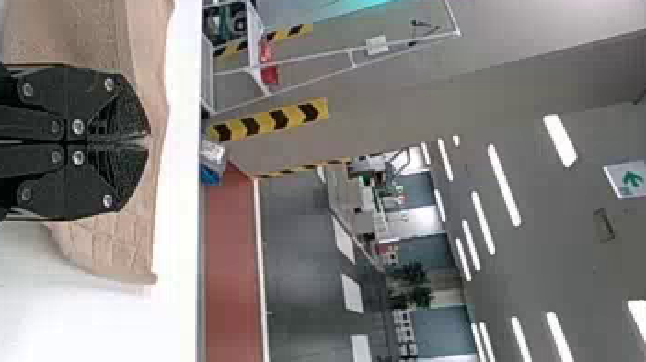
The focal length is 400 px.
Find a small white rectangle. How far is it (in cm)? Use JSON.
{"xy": [635, 182], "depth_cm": 250.0}
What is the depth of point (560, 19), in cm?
211.2
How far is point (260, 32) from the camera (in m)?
2.498
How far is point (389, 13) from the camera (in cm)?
251.6
